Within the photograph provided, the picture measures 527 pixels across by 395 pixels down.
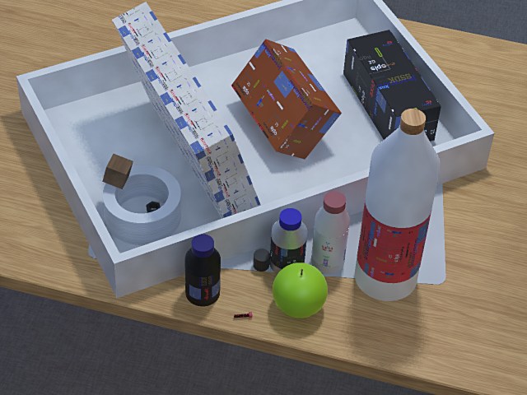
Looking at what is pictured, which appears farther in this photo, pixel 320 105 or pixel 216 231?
pixel 320 105

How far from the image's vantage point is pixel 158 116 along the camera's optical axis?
6.451 ft

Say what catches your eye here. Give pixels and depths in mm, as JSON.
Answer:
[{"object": "bottle", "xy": [202, 271], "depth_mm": 1671}, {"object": "box", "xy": [388, 82], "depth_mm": 1927}]

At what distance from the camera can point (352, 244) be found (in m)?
1.808

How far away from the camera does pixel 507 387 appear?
1656 mm

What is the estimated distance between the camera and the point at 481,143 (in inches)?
73.60

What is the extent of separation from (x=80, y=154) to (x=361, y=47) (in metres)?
0.468

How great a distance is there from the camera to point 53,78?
75.96 inches

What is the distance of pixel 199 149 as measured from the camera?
1.659 meters

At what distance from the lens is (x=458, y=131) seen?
76.29 inches

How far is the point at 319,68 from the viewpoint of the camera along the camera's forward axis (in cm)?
205.4

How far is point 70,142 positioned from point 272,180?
315 mm

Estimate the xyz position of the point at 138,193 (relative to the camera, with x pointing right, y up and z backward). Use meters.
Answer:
(-0.182, 0.005, -1.848)

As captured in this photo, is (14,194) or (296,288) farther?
(14,194)

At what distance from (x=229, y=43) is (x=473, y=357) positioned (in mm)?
677

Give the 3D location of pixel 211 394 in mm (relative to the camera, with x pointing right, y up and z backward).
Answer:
(-101, -379, -2432)

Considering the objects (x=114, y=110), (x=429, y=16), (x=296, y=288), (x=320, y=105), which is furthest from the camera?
(x=429, y=16)

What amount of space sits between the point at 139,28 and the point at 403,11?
5.021 feet
